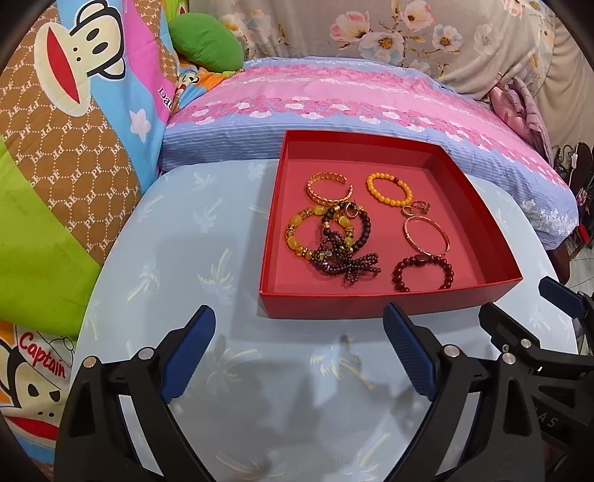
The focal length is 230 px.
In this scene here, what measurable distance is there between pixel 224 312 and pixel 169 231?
0.424ft

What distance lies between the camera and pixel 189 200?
0.906ft

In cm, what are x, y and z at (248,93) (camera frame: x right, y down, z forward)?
(-11.6, -35.2, 45.6)

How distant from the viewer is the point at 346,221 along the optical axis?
0.777 ft

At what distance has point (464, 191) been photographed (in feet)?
0.771

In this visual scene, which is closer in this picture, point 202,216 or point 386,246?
point 386,246

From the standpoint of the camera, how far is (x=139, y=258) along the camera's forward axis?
0.217 m

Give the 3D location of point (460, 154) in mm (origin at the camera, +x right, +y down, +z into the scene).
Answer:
(312, -164, 332)

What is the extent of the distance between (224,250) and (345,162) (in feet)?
0.705

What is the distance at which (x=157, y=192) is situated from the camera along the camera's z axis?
29.3 cm

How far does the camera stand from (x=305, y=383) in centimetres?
14.6

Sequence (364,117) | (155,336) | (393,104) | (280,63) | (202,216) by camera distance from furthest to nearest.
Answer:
(280,63)
(393,104)
(364,117)
(202,216)
(155,336)

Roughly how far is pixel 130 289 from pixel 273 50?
3.632ft

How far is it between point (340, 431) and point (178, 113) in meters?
0.590

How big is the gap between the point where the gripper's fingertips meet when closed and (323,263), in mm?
73

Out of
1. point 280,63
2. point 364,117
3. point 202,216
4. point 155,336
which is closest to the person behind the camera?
point 155,336

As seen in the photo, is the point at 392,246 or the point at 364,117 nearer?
the point at 392,246

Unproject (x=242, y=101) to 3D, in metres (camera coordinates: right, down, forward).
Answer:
(-0.117, -0.296, 0.412)

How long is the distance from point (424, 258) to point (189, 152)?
0.403m

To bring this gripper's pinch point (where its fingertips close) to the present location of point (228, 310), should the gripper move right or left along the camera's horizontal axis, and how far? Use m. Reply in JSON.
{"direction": "left", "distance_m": 0.059}

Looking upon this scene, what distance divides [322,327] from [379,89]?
661 millimetres

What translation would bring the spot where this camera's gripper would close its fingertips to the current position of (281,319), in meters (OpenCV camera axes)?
(-0.012, 0.030, 0.049)

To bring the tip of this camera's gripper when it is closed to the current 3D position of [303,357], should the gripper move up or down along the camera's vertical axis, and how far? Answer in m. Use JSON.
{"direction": "down", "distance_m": 0.055}

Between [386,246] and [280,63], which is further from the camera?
[280,63]

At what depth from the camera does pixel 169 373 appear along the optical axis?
0.201 feet

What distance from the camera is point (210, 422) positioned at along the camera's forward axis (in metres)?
0.122

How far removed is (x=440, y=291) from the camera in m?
0.137
